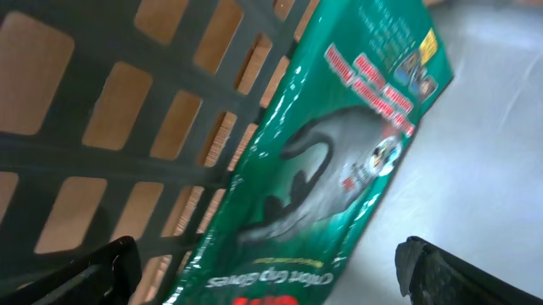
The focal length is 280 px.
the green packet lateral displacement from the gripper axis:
right 2 inches
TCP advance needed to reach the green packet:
3 inches
